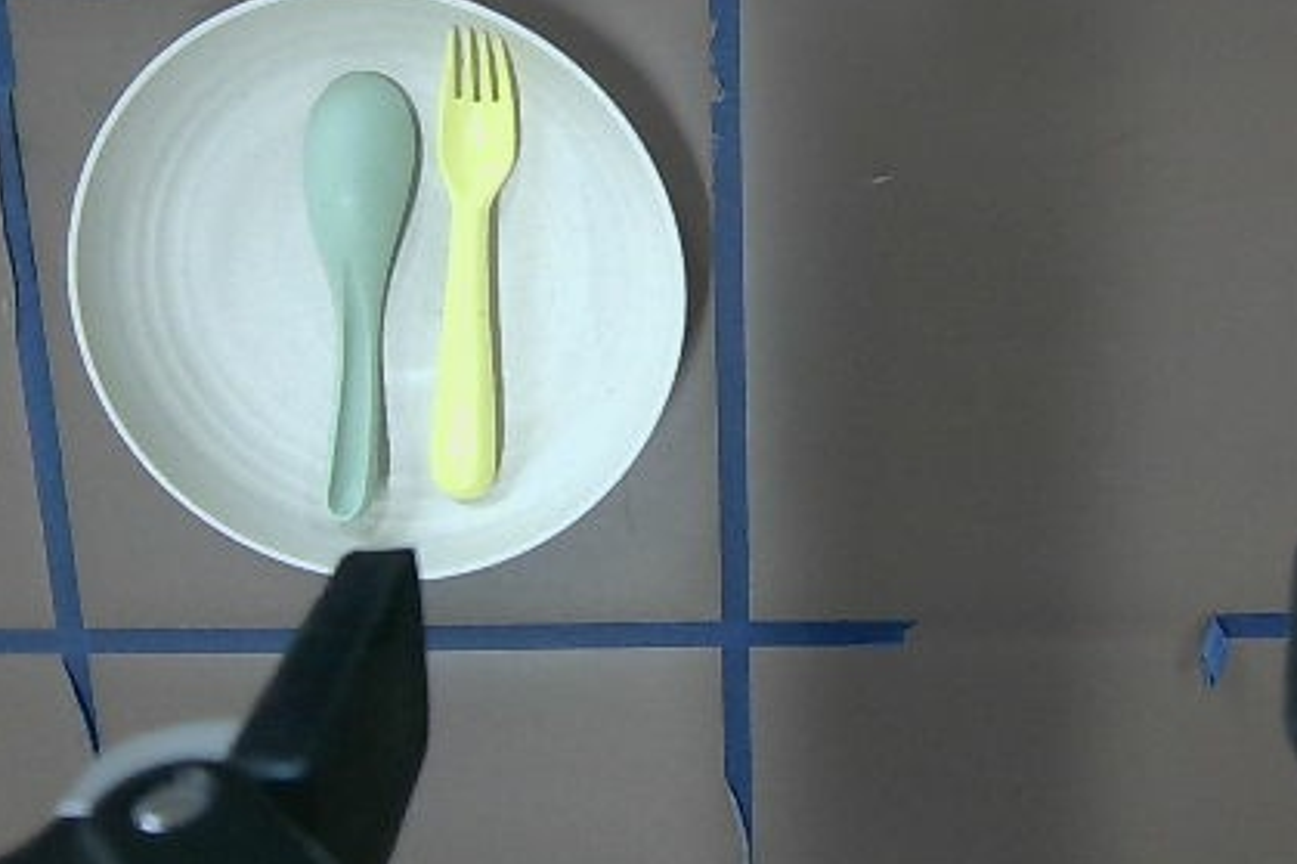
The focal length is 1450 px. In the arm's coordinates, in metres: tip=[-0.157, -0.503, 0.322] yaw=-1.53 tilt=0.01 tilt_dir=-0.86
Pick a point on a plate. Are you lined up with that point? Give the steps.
Plate: at (205, 326)
Where the gripper would land: (800, 146)
Error right in the image ≈ -0.203 m
Error up in the image ≈ -0.058 m
Image right, in the arm's axes = (cos(yaw), sin(yaw)) = (cos(-1.53), sin(-1.53)) = (0.041, -0.999)
Image up, in the arm's axes = (-sin(yaw), cos(yaw)) = (0.999, 0.041)
Move = error right * image right + error up * image up = -0.203 * (0.041, -0.999) + (-0.058) * (0.999, 0.041) = (-0.066, 0.200) m
Goal = tip + move = (-0.157, -0.503) + (-0.066, 0.200) = (-0.223, -0.303) m
Length of the move = sqrt((-0.066)^2 + 0.200^2) = 0.211 m
Lined up (within 0.02 m)? 0.211 >= 0.02, so no
